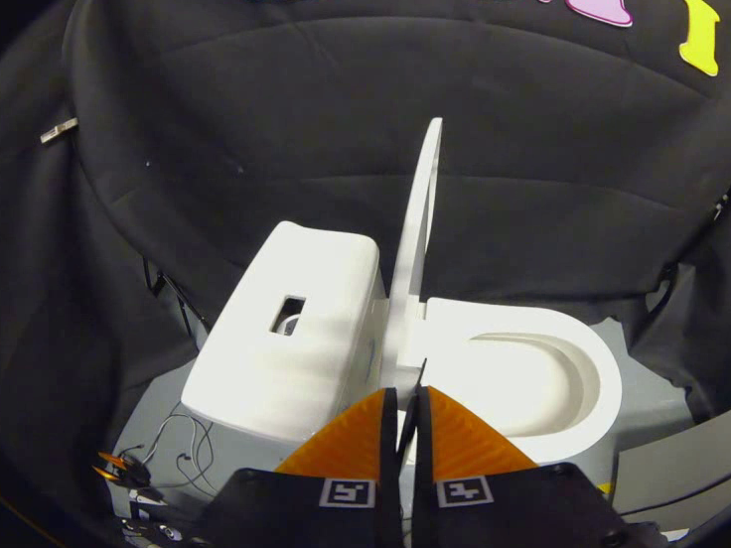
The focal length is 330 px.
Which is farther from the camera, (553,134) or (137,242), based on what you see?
(137,242)

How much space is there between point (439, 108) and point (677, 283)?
1045 mm

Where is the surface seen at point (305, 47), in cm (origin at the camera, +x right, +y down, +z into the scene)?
(-12.9, -47.4, 45.4)

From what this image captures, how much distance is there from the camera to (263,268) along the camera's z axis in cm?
49.4

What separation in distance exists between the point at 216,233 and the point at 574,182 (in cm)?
94.1

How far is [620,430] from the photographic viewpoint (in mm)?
693

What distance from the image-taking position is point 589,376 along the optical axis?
50.2cm

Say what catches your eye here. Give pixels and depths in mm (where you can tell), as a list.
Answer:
- toilet lid (420, 229)
- tank (290, 330): 436 mm
- grey floor (657, 408): 707 mm
- toilet bowl (557, 379): 566 mm

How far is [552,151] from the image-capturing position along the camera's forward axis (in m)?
0.57

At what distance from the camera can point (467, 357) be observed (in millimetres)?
574

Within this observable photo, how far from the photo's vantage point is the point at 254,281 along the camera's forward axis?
1.547 feet

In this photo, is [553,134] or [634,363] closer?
[553,134]

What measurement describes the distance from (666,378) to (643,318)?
31.8 centimetres

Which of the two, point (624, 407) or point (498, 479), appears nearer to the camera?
point (498, 479)

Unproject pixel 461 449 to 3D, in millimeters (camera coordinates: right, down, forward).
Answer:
(29, 67, 90)

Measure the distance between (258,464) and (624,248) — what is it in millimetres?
1344

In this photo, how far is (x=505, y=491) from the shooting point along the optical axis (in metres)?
0.06

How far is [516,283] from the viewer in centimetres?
90.1
